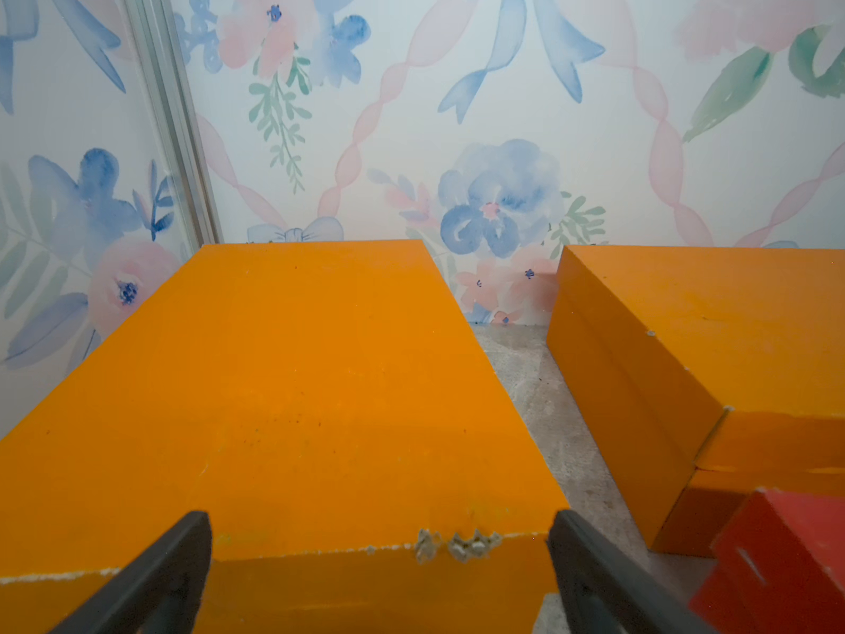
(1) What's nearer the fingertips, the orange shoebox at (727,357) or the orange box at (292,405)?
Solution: the orange box
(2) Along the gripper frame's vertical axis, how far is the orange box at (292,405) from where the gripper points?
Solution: down: 3 centimetres
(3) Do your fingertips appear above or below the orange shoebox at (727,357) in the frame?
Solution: below
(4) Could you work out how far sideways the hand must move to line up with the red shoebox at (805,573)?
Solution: right: 14 centimetres
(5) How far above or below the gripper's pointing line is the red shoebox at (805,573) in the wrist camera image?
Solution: down: 3 centimetres
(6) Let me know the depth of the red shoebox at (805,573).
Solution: 12 centimetres
